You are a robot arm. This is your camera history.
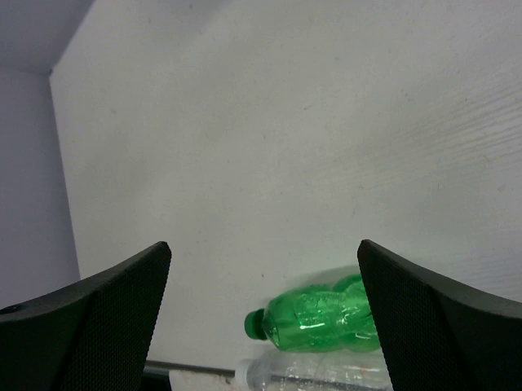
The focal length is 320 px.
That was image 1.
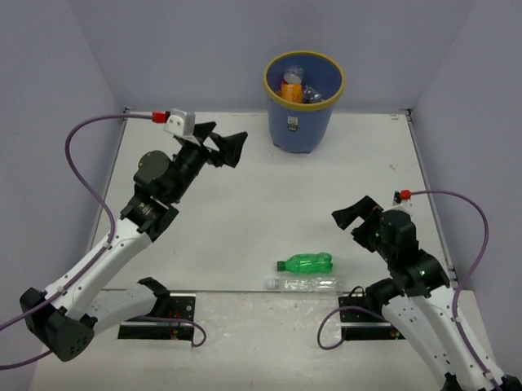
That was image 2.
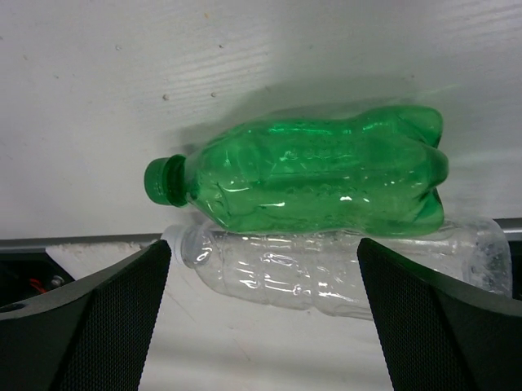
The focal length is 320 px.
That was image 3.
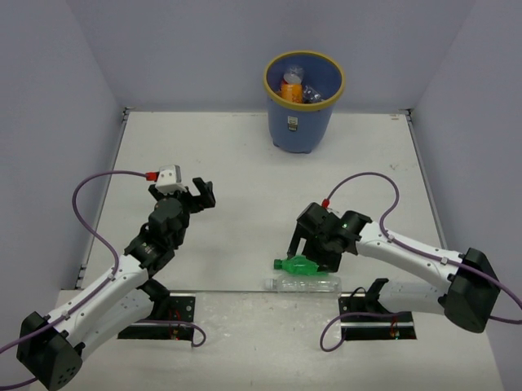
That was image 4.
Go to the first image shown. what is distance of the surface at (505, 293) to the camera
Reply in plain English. The depth of the surface at (505, 293) is 223 millimetres.
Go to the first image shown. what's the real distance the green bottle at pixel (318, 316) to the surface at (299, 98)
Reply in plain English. In the real scene, the green bottle at pixel (318, 316) and the surface at (299, 98) are separated by 210 millimetres, point to point.
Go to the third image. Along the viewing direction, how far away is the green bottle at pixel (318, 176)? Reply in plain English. From the lens, the green bottle at pixel (318, 176) is about 142 millimetres away.
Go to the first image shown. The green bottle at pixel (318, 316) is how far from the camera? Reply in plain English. The range from the camera to the green bottle at pixel (318, 316) is 271 millimetres.
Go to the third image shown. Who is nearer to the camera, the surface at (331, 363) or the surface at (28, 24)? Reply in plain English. In the comparison between the surface at (331, 363) and the surface at (28, 24), the closer to the camera is the surface at (28, 24).
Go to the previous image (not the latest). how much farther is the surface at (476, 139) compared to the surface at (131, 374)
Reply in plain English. Along the optical axis, the surface at (476, 139) lies beyond the surface at (131, 374) by 53 millimetres.
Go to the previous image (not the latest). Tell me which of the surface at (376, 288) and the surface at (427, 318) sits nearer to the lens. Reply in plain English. Between the surface at (376, 288) and the surface at (427, 318), the one more in the foreground is the surface at (427, 318).
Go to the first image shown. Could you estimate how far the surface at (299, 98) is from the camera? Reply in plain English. Measured from the camera, the surface at (299, 98) is 327 millimetres away.
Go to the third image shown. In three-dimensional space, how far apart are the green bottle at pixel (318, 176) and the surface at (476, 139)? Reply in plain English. The real-world distance between the green bottle at pixel (318, 176) and the surface at (476, 139) is approximately 85 millimetres.
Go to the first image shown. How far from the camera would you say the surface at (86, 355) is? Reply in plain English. The distance between the lens and the surface at (86, 355) is 78 millimetres.
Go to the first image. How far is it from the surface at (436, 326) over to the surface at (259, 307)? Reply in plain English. The actual distance between the surface at (436, 326) and the surface at (259, 307) is close to 319 millimetres.
